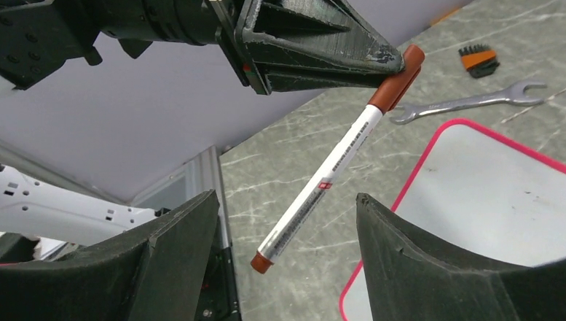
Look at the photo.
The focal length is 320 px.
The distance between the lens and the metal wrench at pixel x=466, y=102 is 49 cm.
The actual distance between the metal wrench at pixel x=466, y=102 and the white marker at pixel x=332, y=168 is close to 44 cm.
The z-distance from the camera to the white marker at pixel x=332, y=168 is 16 cm.
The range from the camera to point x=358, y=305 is 38 cm.
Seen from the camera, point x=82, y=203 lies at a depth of 41 cm.
